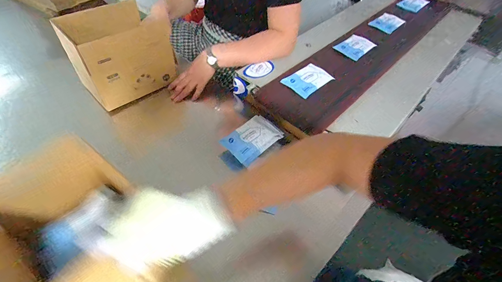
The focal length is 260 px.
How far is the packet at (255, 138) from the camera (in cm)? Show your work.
Opposite edges: (232, 155), (271, 122)
Actual span: about 12.7 cm
Span in pixels = sqrt((271 - 232)^2 + (155 - 122)^2) = 51 px
Depth = focal length * actual span / span in pixels = 260 * 12.7 / 51 = 64.7 cm
